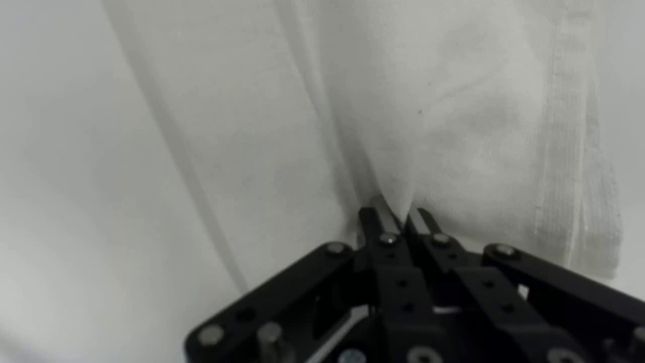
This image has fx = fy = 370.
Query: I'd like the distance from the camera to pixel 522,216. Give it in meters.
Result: The depth is 0.169 m.
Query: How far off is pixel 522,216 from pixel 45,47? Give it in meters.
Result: 0.218 m
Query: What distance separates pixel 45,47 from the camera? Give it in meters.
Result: I'd say 0.152 m.
